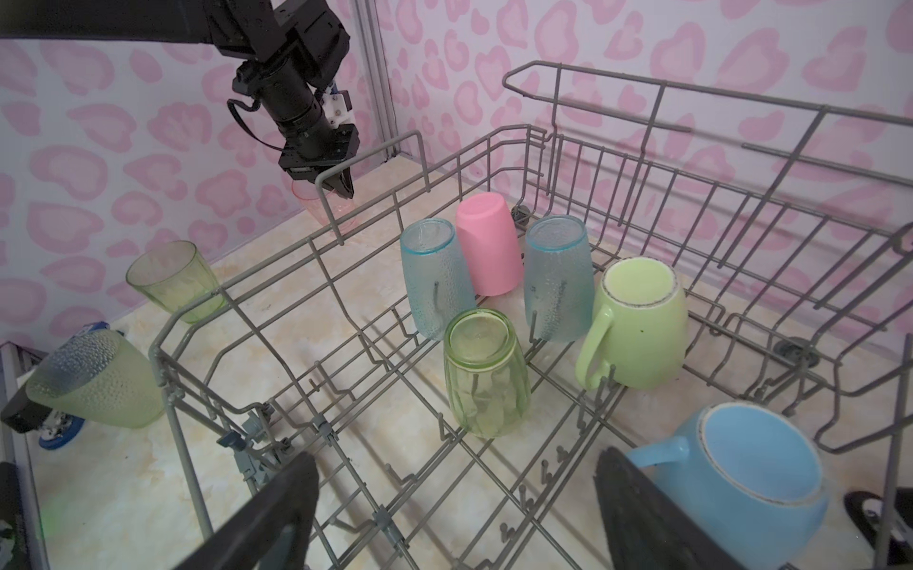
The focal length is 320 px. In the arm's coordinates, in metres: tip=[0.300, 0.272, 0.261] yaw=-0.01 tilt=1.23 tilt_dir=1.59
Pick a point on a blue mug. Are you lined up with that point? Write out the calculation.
Blue mug: pixel (741, 474)
Going straight down, the gripper lands at: (473, 563)
Offset right in the image ~ 0.156 m
Offset up in the image ~ 0.024 m
Image right, in the arm's axes = (cos(yaw), sin(yaw)) = (cos(-0.01), sin(-0.01)) = (1.000, -0.010)
Image up, in the arm's axes = (-sin(yaw), cos(yaw)) = (0.010, 1.000)
Move = offset right * image right + offset up * image up = 0.156 * (1.000, -0.010) + 0.024 * (0.010, 1.000) = (0.156, 0.022) m
Goal = tip + move = (0.300, 0.272) + (0.156, 0.022) = (0.456, 0.294) m
Distance to move = sqrt(0.156**2 + 0.022**2) = 0.158 m
Lined up (within 0.02 m)? 0.158 >= 0.02, so no
